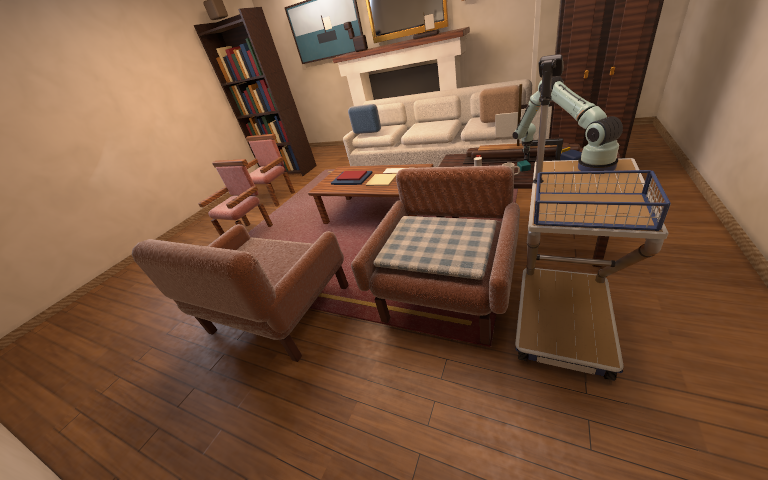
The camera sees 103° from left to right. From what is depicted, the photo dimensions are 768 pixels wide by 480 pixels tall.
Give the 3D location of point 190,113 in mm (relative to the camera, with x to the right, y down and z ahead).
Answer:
(-2835, -1853, 4497)

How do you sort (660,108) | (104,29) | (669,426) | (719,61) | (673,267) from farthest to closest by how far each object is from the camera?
(660,108)
(104,29)
(719,61)
(673,267)
(669,426)

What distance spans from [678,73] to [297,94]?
18.810 ft

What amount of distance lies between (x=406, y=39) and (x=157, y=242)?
14.720ft

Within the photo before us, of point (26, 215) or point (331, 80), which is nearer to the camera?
point (26, 215)

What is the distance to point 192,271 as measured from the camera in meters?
1.784

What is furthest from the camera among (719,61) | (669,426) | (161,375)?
(719,61)

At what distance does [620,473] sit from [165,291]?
109.91 inches

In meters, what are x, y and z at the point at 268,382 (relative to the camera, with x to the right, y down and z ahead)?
(-0.789, 0.974, 2.097)

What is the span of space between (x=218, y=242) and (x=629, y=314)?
306.7 centimetres

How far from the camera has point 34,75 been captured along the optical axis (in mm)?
3097

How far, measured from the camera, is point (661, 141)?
145.32 inches

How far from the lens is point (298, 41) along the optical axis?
5285 mm

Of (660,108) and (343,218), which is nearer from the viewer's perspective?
(343,218)

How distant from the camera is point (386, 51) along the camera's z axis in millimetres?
4377

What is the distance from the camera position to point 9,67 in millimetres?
2949

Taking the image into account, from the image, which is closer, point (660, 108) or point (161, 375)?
point (161, 375)

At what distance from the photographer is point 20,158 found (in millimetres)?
3055

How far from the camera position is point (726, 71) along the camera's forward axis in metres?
2.590

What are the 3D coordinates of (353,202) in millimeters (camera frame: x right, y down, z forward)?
(-399, -491, 4019)

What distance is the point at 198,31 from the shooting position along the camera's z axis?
4.410 meters

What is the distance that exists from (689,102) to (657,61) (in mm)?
971

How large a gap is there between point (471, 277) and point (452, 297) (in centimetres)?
16.3
